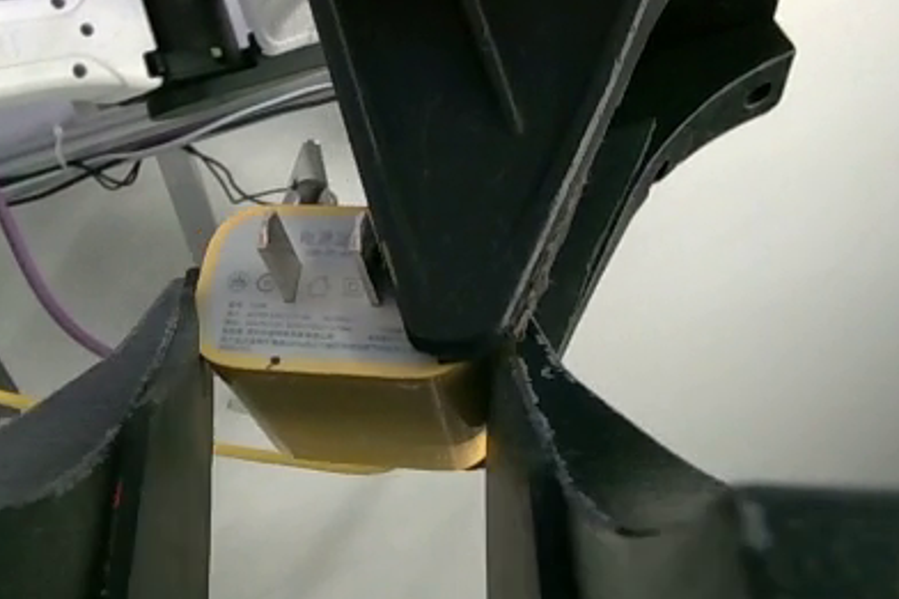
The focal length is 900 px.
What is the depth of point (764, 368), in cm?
156.0
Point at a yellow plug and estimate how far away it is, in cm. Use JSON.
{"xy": [303, 336], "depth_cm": 12.2}
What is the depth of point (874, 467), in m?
1.975
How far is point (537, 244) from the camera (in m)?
0.118
